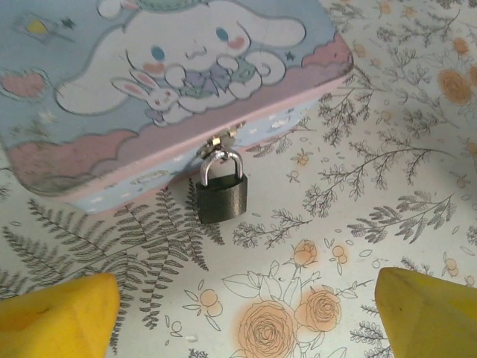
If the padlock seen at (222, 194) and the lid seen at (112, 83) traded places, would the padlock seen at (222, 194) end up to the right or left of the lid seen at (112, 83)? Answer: Left
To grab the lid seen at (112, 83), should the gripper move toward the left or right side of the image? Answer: Left
